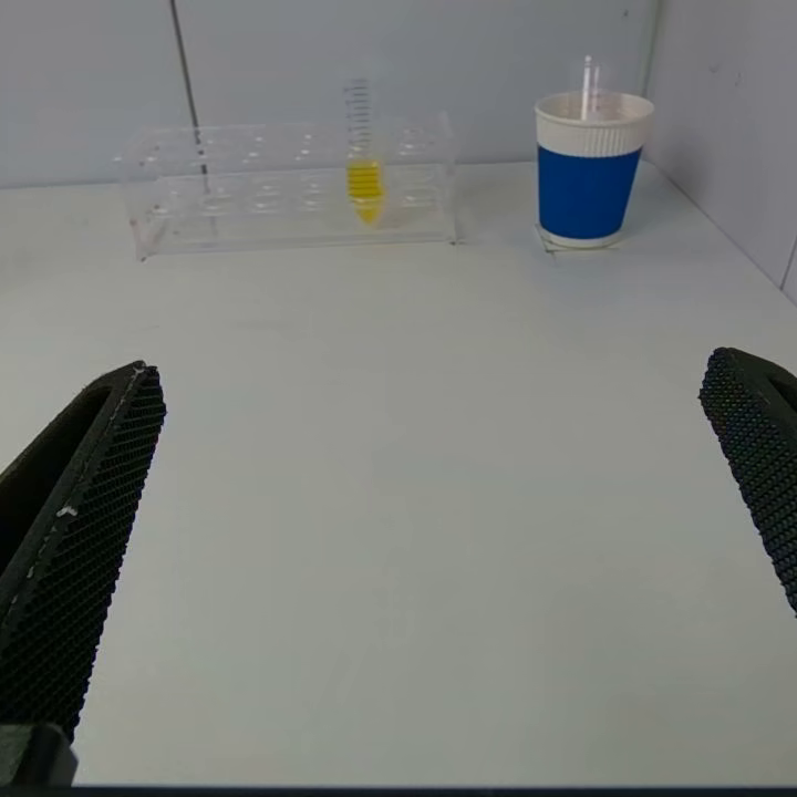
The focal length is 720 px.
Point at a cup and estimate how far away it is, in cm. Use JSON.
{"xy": [596, 125], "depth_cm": 45.0}
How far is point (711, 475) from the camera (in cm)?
32.1
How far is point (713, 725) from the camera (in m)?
0.23
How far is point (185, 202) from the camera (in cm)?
53.6
